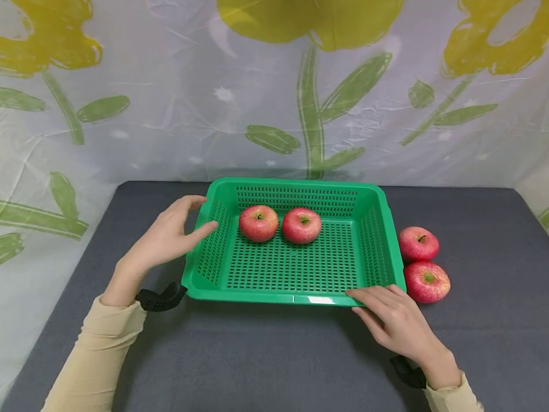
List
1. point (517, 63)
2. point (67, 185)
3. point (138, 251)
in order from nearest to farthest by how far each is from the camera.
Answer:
point (138, 251), point (517, 63), point (67, 185)

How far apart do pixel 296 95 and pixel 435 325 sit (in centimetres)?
49.9

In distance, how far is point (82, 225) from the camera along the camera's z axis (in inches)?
22.95

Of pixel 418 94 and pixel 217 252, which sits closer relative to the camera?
pixel 418 94

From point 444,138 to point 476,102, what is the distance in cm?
9.2

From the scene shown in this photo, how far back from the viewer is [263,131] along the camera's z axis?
1.638 feet

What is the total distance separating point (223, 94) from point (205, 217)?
23.7cm

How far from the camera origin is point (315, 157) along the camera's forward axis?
0.597 metres

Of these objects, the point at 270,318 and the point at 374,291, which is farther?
the point at 270,318

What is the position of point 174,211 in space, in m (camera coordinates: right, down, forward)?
(-0.139, 0.008, 0.394)

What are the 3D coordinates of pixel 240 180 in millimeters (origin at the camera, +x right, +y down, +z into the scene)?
(-69, -59, 575)

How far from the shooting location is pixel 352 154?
0.574 metres

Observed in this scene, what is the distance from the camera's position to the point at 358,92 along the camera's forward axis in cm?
44.4

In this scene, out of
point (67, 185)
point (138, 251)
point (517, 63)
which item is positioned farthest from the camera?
point (67, 185)

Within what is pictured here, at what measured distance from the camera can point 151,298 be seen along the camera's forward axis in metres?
0.364

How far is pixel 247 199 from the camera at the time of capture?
23.19 inches

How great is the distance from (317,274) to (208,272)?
20.5cm

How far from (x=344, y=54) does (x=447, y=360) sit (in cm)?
47.1

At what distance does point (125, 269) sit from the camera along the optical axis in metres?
0.342

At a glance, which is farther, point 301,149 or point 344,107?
point 301,149

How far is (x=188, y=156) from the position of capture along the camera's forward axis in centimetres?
59.4

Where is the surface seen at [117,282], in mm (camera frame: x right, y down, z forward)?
(-184, 99, 336)

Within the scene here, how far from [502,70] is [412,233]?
1.061 feet
